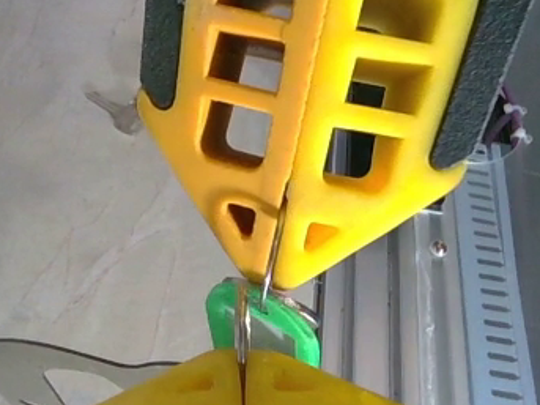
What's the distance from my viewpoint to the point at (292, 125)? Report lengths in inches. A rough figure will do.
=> About 4in.
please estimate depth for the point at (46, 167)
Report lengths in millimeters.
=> About 421mm.
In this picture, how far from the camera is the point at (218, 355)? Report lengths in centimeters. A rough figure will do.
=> About 9cm.
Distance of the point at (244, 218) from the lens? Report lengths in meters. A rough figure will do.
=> About 0.10m.
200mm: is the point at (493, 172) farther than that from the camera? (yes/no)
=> Yes.
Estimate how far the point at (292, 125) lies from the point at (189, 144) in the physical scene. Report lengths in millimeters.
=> About 17mm.
